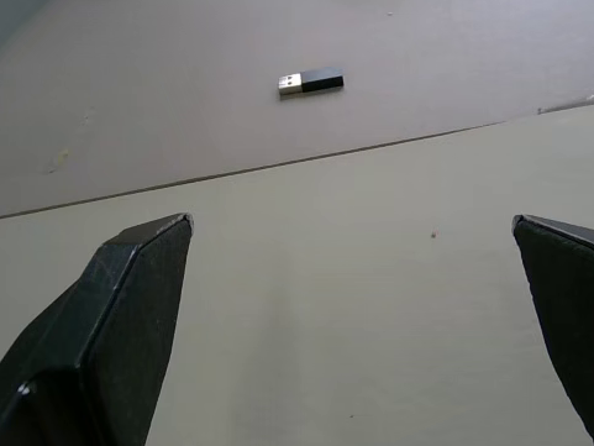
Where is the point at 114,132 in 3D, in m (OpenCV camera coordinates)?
(-0.098, -0.048, 0.264)

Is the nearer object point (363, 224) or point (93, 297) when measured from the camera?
point (93, 297)

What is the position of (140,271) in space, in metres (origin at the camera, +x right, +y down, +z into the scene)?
(-0.024, 0.007, 0.075)

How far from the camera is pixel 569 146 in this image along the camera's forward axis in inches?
7.14

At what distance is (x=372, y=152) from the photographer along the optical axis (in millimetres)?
205

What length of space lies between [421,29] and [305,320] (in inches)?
7.76

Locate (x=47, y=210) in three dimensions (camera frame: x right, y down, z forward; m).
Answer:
(-0.114, -0.006, 0.226)

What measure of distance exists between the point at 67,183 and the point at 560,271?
222mm

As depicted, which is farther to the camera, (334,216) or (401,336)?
(334,216)

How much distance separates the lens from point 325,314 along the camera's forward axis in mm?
153

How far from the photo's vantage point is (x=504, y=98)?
0.21 metres

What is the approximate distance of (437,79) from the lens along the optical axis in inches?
9.17

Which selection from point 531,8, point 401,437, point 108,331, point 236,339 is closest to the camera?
point 108,331

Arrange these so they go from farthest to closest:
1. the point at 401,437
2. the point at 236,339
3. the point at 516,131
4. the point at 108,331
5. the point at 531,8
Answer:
the point at 531,8
the point at 516,131
the point at 236,339
the point at 401,437
the point at 108,331

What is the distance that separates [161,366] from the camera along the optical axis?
84 millimetres

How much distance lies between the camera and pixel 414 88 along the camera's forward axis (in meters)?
0.23

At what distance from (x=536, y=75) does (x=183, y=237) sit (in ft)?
0.63

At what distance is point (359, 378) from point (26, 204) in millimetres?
181

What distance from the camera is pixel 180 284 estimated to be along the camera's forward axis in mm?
99

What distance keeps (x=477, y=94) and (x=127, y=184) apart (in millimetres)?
164

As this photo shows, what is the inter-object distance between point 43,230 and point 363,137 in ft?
0.47

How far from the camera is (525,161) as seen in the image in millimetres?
181

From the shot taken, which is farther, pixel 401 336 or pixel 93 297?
pixel 401 336
